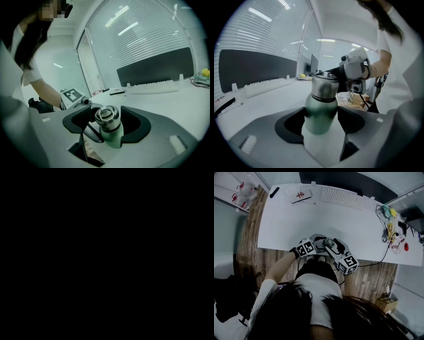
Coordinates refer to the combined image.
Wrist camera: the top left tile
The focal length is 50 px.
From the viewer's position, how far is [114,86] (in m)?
0.731

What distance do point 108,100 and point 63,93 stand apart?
371 mm

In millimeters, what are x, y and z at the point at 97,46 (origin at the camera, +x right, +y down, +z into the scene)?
(-142, -612, 739)

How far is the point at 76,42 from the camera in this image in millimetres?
1192

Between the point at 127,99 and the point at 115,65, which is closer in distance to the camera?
the point at 127,99

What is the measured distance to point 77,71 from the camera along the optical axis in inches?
57.31

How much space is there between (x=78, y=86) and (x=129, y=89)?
1466mm

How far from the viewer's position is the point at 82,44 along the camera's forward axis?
177.3 cm

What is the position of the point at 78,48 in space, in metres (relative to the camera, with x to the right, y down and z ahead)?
(-0.942, -1.166, 1.415)

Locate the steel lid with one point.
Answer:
(105, 116)

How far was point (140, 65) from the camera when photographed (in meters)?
0.388

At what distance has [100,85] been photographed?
82.34 inches

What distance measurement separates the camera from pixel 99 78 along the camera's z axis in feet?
6.817

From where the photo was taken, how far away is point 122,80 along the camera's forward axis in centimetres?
57.7

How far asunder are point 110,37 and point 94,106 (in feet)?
2.510

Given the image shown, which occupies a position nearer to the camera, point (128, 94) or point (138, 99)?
point (138, 99)

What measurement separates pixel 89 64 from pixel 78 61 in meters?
0.516

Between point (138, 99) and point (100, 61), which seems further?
point (100, 61)
